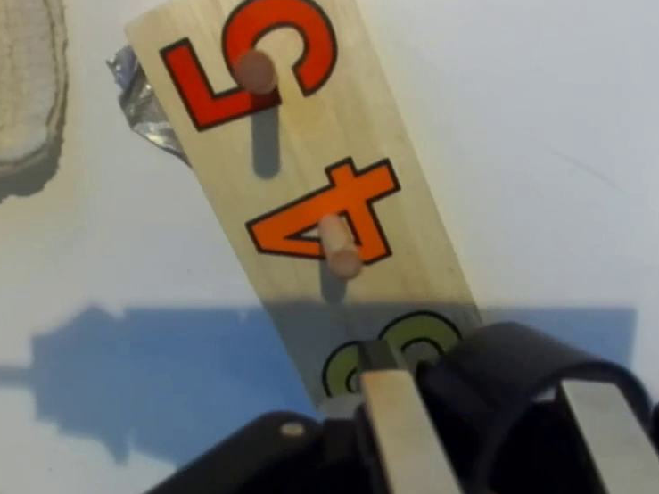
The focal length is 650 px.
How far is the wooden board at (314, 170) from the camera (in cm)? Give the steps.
True span ≈ 5.3 cm
Edge pixels: (216, 216), (404, 128)
Span in pixels = √((404 − 216)² + (216 − 128)²) = 208 px
Depth = focal length × true span / span in pixels = 650 × 5.3 / 208 = 16.6 cm
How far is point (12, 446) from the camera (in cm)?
20.7
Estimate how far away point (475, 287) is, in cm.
19.0
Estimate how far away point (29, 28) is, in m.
0.167
